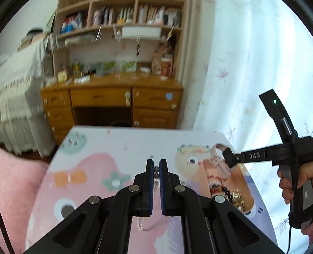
The z-distance from the camera to point 231,154 is 0.214 m.
The range from the camera to the white curtain at 247,74 is 0.326 m.
Comparing point 248,157 and the box at 242,178, the more distant object is the box at 242,178.
Point 149,77 lies at roughly 0.985 m from the camera.
